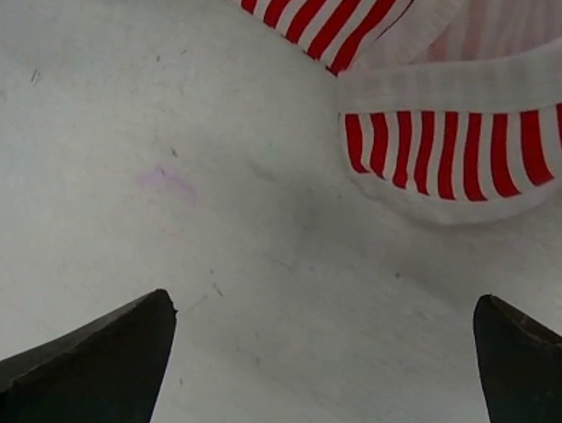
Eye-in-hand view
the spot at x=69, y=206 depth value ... 0.246m
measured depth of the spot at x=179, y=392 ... 0.250m
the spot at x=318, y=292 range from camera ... 0.210m
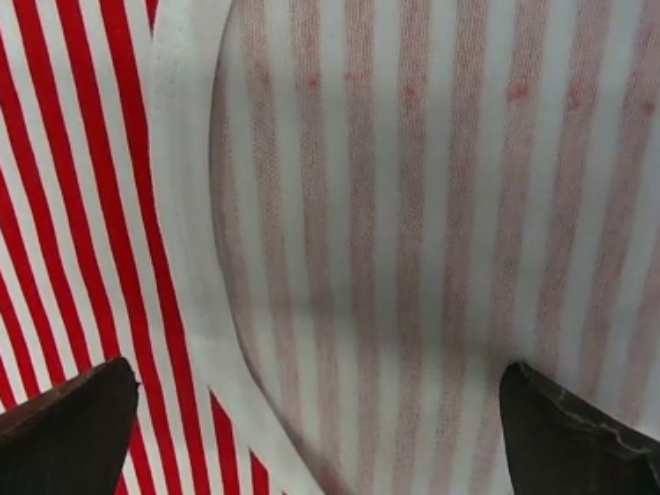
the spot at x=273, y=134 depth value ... 0.136m
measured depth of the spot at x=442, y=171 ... 0.131m
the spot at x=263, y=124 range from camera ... 0.136m
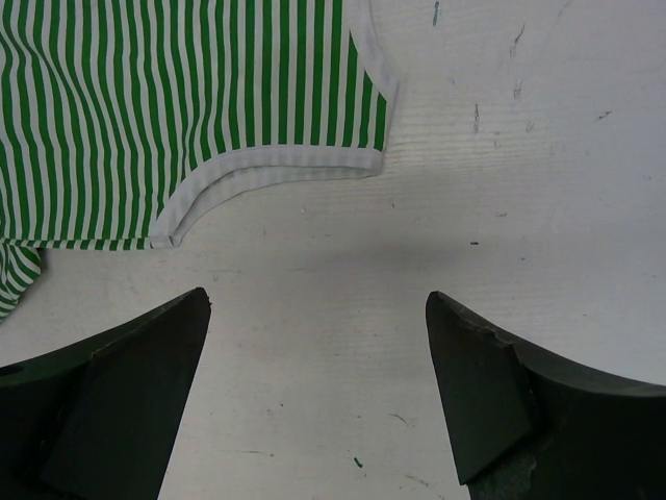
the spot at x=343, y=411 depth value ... 0.271m
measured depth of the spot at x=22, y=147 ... 0.271m
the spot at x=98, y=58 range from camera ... 0.254m
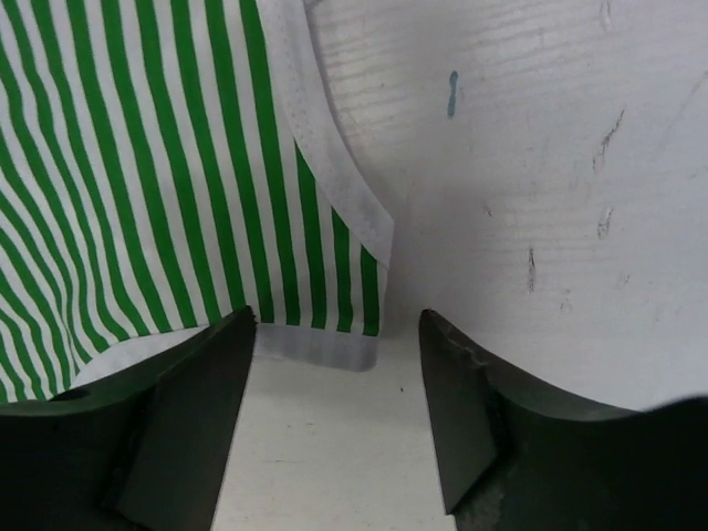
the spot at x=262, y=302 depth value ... 0.157m
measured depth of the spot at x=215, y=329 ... 0.121m
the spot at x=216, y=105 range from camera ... 0.130m
